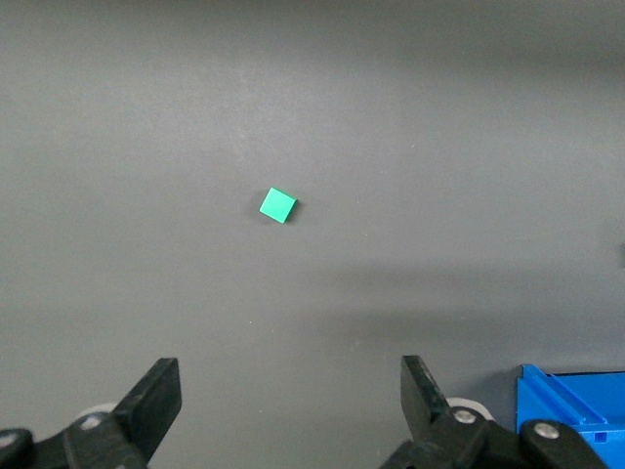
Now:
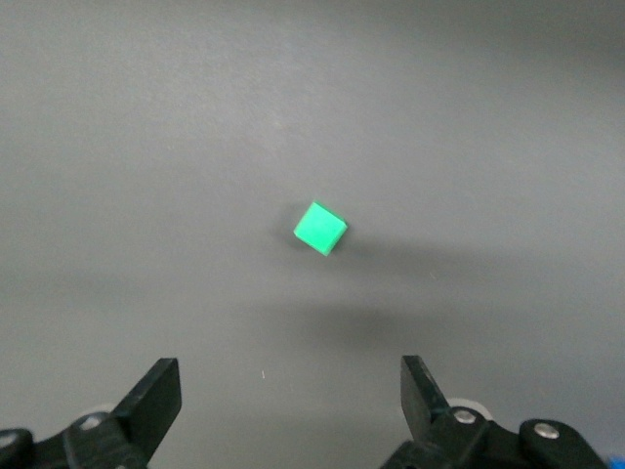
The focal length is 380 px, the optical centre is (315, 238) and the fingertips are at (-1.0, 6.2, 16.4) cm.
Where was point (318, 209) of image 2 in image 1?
[277, 192]
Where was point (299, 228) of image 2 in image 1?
[262, 206]
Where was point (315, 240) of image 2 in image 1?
[275, 213]
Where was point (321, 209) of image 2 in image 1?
[279, 192]
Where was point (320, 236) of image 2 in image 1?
[278, 210]
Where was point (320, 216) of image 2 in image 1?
[277, 196]
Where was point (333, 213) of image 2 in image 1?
[287, 194]
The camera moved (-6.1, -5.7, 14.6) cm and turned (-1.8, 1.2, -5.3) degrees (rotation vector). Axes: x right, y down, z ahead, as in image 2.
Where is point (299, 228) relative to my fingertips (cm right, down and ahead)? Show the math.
Same point in image 1: (262, 206)
Lens distortion: small
Corrected for the turn = (262, 206) rotated by (1.8, -1.2, 5.3) degrees = (257, 189)
Shift in x = 257 - 299 = -42 px
Pixels from centre = 257 - 315 = -58 px
Depth = (focal length * move right - pixels from centre * move ahead) / shift = (380 * (-6.1) - (-58) * 14.6) / (-42) = (-2318 - (-846.8)) / (-42) = -1471.2 / (-42) = 35.0 cm
Right of the camera = (x - centre x) * depth / focal length = (299 - 315) * 35.0 / 380 = -1.5 cm
Down from the camera = (y - centre y) * depth / focal length = (228 - 238) * 35.0 / 380 = -0.9 cm
Offset = (right, down, depth) - fingertips = (-1.5, -0.9, 35.0) - (-1.0, 6.2, 16.4) = (-0.5, -7.1, 18.6) cm
Is that point where the fingertips would close? no
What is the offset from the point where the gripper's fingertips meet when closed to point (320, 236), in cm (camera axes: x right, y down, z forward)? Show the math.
Same point in image 1: (278, 210)
Lens distortion: small
Corrected for the turn = (278, 210) rotated by (1.8, -1.2, 5.3) degrees = (273, 194)
Shift in x = 273 - 320 = -47 px
Pixels from centre = 273 - 315 = -42 px
Depth = (focal length * move right - pixels from centre * move ahead) / shift = (380 * (-6.1) - (-42) * 14.6) / (-47) = (-2318 - (-613.2)) / (-47) = -1704.8 / (-47) = 36.3 cm
Right of the camera = (x - centre x) * depth / focal length = (320 - 315) * 36.3 / 380 = 0.5 cm
Down from the camera = (y - centre y) * depth / focal length = (236 - 238) * 36.3 / 380 = -0.2 cm
Offset = (right, down, depth) - fingertips = (0.5, -0.2, 36.3) - (-1.0, 6.2, 16.4) = (1.5, -6.4, 19.9) cm
Is that point where the fingertips would close? no
